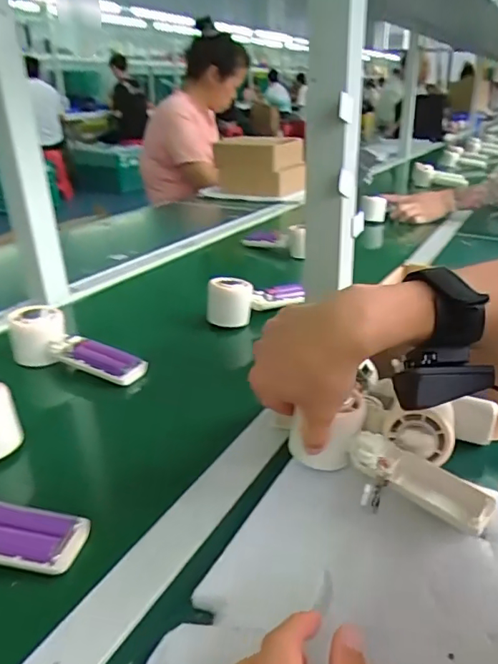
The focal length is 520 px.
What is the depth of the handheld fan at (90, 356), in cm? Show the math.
Edges: (9, 335), (148, 364)
Physical size: about 16.1 cm
Size in pixels = sqrt((148 - 9)^2 + (364 - 335)^2) = 142 px
Depth = focal length * physical size / size in pixels = 520 * 16.1 / 142 = 59.0 cm
